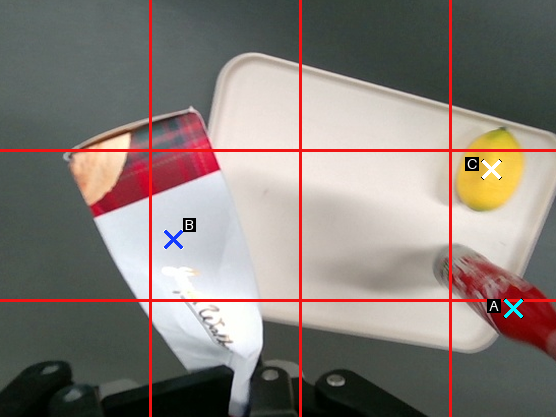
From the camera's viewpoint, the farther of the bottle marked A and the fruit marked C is the fruit.
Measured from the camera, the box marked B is 5 in away.
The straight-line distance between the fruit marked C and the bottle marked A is 6 in.
